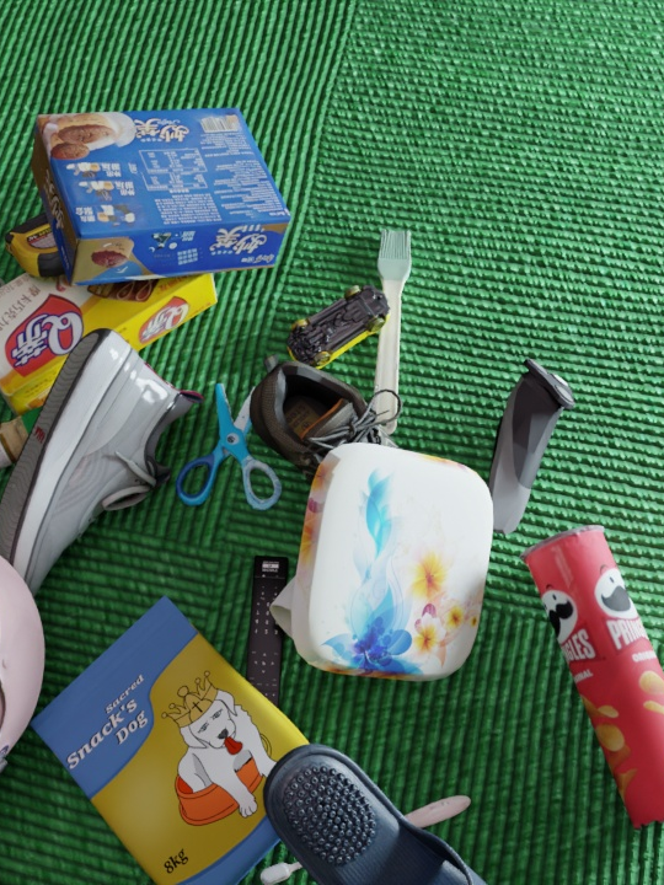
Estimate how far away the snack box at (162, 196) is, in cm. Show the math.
Edges: (41, 196), (281, 196)
True span across the line of sight ≈ 22.3 cm
Apparent span = 281 − 41 = 240 px
Focal length ≈ 1130 px
Distance = focal length × true span / apparent span = 1130 × 22.3 / 240 = 105.0 cm
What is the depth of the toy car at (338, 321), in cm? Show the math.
Edges: (290, 355), (385, 297)
True span across the line of sight ≈ 10.6 cm
Apparent span = √((385 − 290)² + (355 − 297)²) = 111 px
Distance = focal length × true span / apparent span = 1130 × 10.6 / 111 = 107.9 cm
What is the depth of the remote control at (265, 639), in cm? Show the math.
Edges: (271, 557), (262, 693)
True span across the line of sight ≈ 11.9 cm
Apparent span = √((271 − 262)² + (693 − 557)²) = 136 px
Distance = focal length × true span / apparent span = 1130 × 11.9 / 136 = 98.9 cm
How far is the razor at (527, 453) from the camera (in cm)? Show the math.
Edges: (563, 379), (494, 530)
True span across the line of sight ≈ 14.7 cm
Apparent span = √((563 − 494)² + (530 − 379)²) = 166 px
Distance = focal length × true span / apparent span = 1130 × 14.7 / 166 = 100.1 cm
